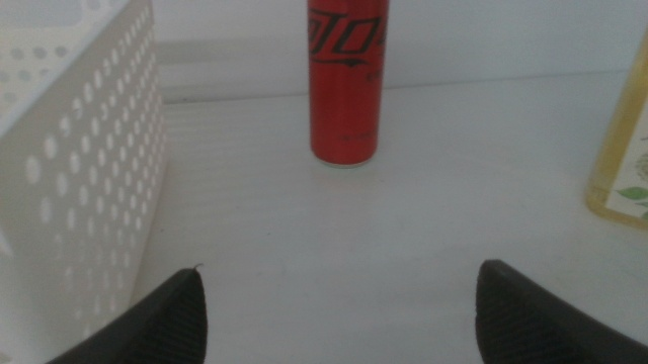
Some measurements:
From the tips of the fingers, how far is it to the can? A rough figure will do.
221 mm

